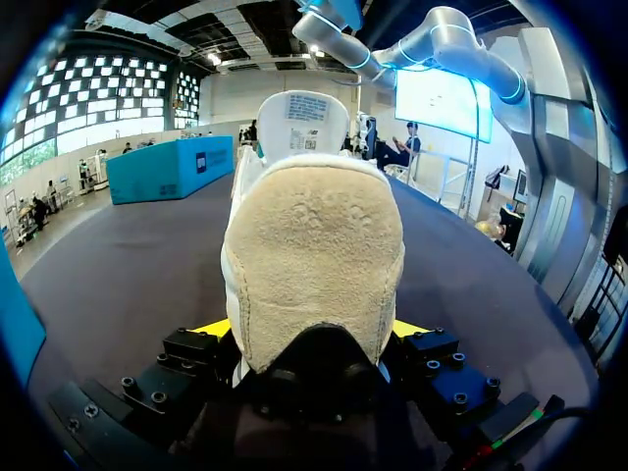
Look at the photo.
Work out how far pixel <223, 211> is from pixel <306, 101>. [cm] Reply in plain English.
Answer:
Pixel <306, 101> lies at a distance from pixel <223, 211> of about 26.6 centimeters.
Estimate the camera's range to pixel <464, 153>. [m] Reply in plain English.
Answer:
The distance from the camera to pixel <464, 153> is 2.340 meters.
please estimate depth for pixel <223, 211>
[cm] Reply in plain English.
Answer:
The z-distance from the camera to pixel <223, 211> is 33.9 centimeters.
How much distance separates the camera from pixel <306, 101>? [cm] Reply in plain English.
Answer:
Pixel <306, 101> appears at a camera distance of 12.8 centimeters.
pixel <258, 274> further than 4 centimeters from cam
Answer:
yep
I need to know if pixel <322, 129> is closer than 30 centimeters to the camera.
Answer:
yep
